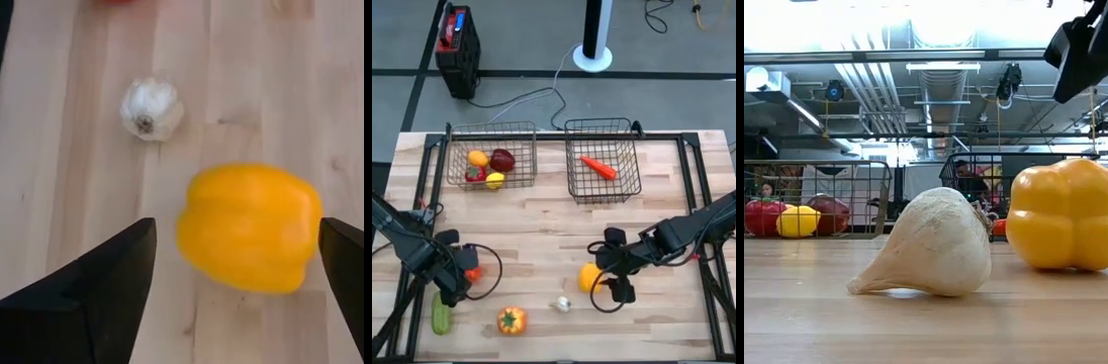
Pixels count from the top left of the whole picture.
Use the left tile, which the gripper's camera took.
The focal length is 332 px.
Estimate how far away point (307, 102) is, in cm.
25.4
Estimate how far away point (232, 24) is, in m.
0.277
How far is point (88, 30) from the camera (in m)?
0.291
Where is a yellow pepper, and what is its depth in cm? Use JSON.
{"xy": [245, 228], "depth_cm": 17.0}
